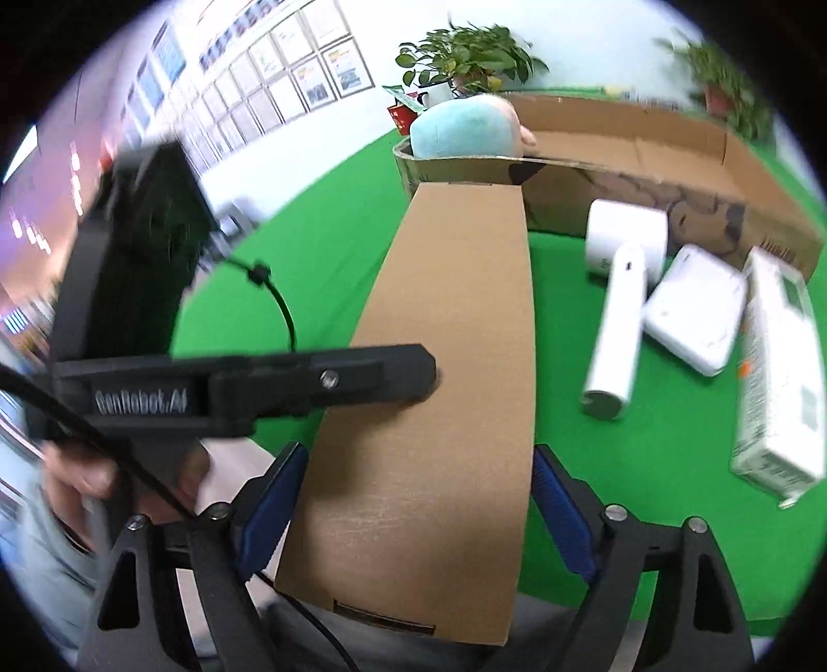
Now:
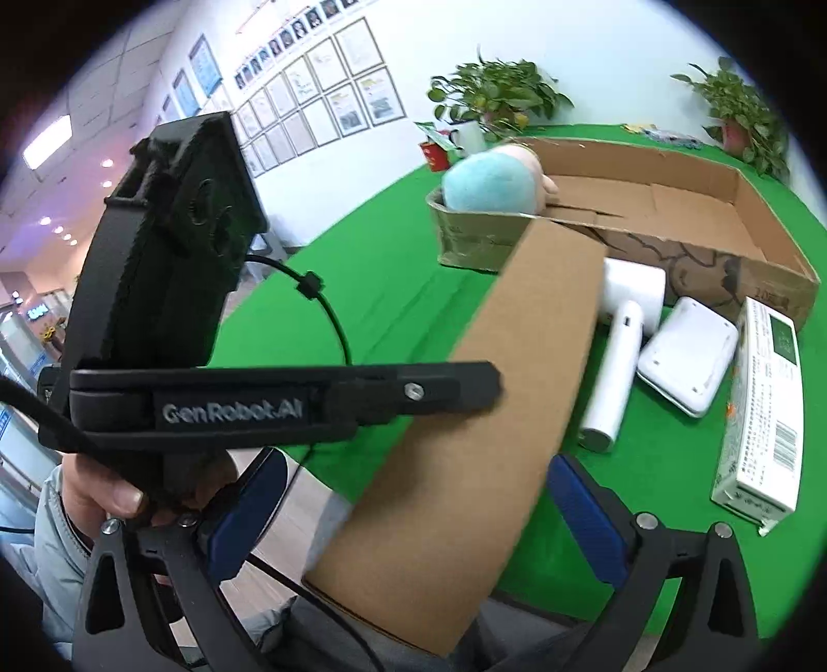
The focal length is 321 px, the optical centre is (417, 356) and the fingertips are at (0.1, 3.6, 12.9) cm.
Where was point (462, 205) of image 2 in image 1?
[432, 152]
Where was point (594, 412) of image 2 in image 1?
[600, 372]
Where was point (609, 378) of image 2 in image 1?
[613, 332]
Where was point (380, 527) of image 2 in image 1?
[322, 524]
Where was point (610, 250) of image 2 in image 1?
[602, 192]
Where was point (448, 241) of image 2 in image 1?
[416, 191]
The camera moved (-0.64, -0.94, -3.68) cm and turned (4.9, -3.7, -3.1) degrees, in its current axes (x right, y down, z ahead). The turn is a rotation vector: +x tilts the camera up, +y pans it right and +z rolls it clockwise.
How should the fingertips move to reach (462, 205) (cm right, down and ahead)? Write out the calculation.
Match in image 1: (432, 152)
Lens distortion: too large to triangulate
Depth ≈ 30.3 cm
Right of the camera ≈ 4.7 cm
Down from the camera ≈ -15.5 cm
Offset = (right, down, depth) - fingertips = (4.7, -15.5, 30.3) - (0.1, 3.6, 12.9) = (4.6, -19.1, 17.4) cm
Between the fingers? no
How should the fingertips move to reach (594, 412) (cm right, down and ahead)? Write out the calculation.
Match in image 1: (600, 372)
Lens distortion: large, but it mostly cancels out here
Without the rotation = (600, 372) rotated by (-4.9, 3.7, 3.1) degrees = (629, 412)
Parallax in x = 629 - 594 = 35 px
Pixels from centre = 629 - 417 = 212 px
Depth = (focal length * move right - pixels from centre * move ahead) / parallax = (321 * (-0.64) - 212 * (-3.68)) / 35 = (-205.44 - (-780.16)) / 35 = 574.72 / 35 = 16.4 cm
Right of the camera ≈ 10.3 cm
Down from the camera ≈ 3.3 cm
Offset = (right, down, depth) - fingertips = (10.3, 3.3, 16.4) - (0.1, 3.6, 12.9) = (10.2, -0.3, 3.5) cm
Between the fingers? no
